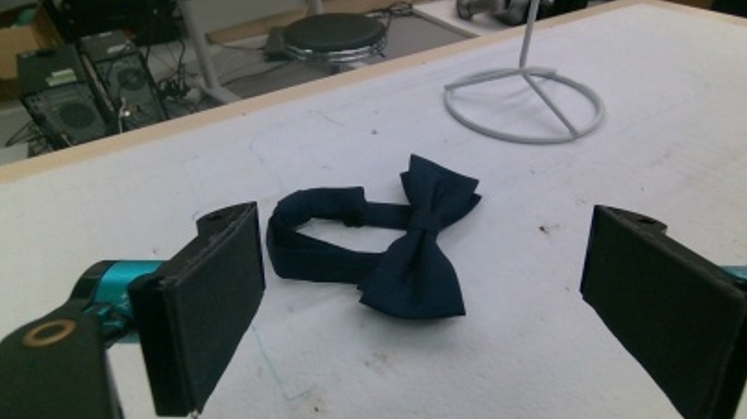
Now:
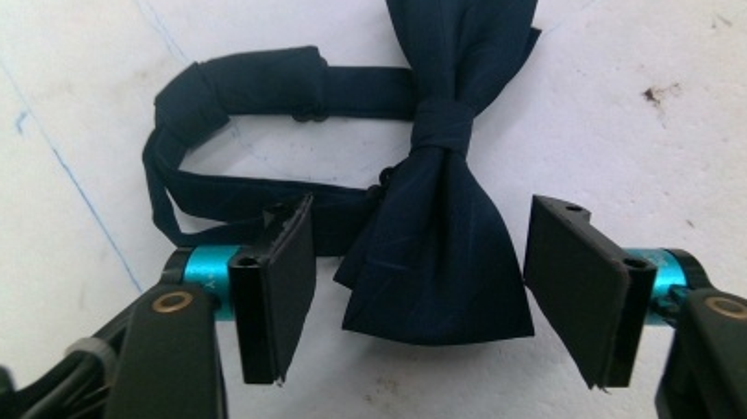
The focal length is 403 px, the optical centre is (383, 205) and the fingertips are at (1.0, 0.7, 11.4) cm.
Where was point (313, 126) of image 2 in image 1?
[354, 229]
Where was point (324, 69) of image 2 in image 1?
[365, 200]
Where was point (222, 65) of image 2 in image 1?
[313, 191]
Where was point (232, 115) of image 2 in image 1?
[313, 217]
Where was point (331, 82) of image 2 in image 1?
[367, 207]
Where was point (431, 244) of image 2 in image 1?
[411, 274]
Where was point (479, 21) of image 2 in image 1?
[447, 187]
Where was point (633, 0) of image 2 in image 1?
[533, 189]
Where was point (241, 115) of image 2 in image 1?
[317, 218]
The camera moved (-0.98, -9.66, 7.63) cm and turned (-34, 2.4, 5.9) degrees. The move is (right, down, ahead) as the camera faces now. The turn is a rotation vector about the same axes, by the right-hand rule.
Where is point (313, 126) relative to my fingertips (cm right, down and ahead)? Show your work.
Match in image 1: (354, 229)
Lens distortion: small
With the camera's turn undone = (354, 229) rotated by (34, -2.4, -5.9) degrees = (320, -29)
Disparity in y = -29 − 126 = -155 px
Pixels from centre = -29 − 205 = -234 px
Depth = (focal length × move down − pixels from centre × move ahead) / disparity = (403 × (-9.66) − (-234) × 7.63) / (-155) = (-3892.98 − (-1785.42)) / (-155) = -2107.56 / (-155) = 13.6 cm
Right of the camera = (x − centre x) × depth / focal length = (313 − 383) × 13.6 / 403 = -2.4 cm
Down from the camera = (y − centre y) × depth / focal length = (126 − 205) × 13.6 / 403 = -2.7 cm
From the fingertips = (right, down, depth) − fingertips = (-2.4, -2.7, 13.6) − (1.0, 0.7, 11.4) = (-3.4, -3.4, 2.2) cm
Would closing now pinch that exact spot? no
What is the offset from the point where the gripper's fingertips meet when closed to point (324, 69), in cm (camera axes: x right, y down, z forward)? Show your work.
Match in image 1: (365, 200)
Lens distortion: small
With the camera's turn undone = (365, 200) rotated by (34, -2.4, -5.9) degrees = (327, -71)
Disparity in y = -71 − 69 = -140 px
Pixels from centre = -71 − 205 = -276 px
Depth = (focal length × move down − pixels from centre × move ahead) / disparity = (403 × (-9.66) − (-276) × 7.63) / (-140) = (-3892.98 − (-2105.88)) / (-140) = -1787.1 / (-140) = 12.8 cm
Right of the camera = (x − centre x) × depth / focal length = (324 − 383) × 12.8 / 403 = -1.9 cm
Down from the camera = (y − centre y) × depth / focal length = (69 − 205) × 12.8 / 403 = -4.3 cm
From the fingertips = (right, down, depth) − fingertips = (-1.9, -4.3, 12.8) − (1.0, 0.7, 11.4) = (-2.9, -5.0, 1.4) cm
Would closing now pinch that exact spot? no
